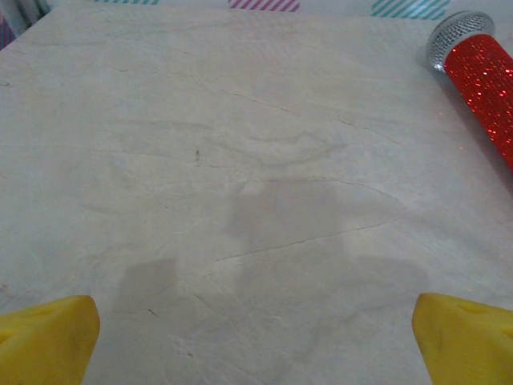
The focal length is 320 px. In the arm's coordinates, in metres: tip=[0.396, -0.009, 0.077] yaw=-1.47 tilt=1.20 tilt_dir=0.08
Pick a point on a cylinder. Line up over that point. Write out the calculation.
Cylinder: pixel (486, 87)
Going straight down, the gripper lands at: (248, 366)
Gap right in the image: about 0.169 m
Gap up in the image: about 0.169 m
Image right, in the arm's axes = (cos(yaw), sin(yaw)) = (cos(-1.47), sin(-1.47)) = (0.101, -0.995)
Image up, in the arm's axes = (-sin(yaw), cos(yaw)) = (0.995, 0.101)
Move = gap right * image right + gap up * image up = 0.169 * (0.101, -0.995) + 0.169 * (0.995, 0.101) = (0.185, -0.151) m
New position = tip + move = (0.396, -0.009) + (0.185, -0.151) = (0.581, -0.160) m
Length of the move = sqrt(0.185^2 + (-0.151)^2) = 0.239 m
Lined up before the move (within 0.02 m)? 0.239 >= 0.02, so no
